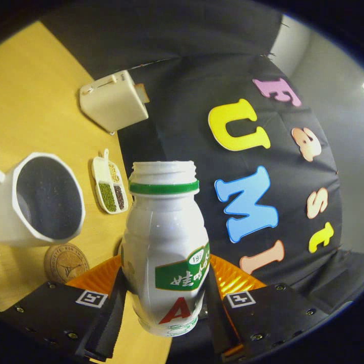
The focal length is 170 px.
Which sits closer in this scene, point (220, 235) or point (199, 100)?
point (220, 235)

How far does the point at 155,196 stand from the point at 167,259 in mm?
40

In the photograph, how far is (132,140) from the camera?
0.86m

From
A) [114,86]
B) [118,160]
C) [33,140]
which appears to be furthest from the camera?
[118,160]

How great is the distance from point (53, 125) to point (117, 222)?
31.5 cm

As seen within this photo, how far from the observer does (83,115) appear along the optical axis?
0.41 meters

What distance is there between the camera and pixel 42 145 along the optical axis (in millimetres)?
211

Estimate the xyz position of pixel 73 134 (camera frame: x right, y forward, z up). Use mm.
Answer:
(-267, 336, 140)

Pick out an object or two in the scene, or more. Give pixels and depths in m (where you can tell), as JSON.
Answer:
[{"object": "wooden table", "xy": [12, 91]}, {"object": "white plastic bottle", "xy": [165, 238], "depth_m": 0.083}, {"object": "round cork coaster", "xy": [66, 263], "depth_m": 0.164}, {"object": "white box-like appliance", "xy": [114, 101], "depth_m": 0.385}, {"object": "black cloth wall", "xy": [195, 75], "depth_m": 0.934}, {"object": "white angular cup", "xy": [35, 200]}]

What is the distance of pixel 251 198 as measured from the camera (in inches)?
30.73

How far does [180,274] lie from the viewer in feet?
0.27

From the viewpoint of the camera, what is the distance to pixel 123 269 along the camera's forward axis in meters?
0.10

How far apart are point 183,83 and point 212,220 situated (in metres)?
0.98

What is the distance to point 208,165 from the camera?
2.684 ft

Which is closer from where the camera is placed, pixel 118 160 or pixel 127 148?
pixel 118 160

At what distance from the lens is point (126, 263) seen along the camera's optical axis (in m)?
0.09

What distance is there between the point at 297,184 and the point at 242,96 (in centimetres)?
71.5

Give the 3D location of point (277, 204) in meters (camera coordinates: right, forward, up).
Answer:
(0.506, 0.773, -0.127)
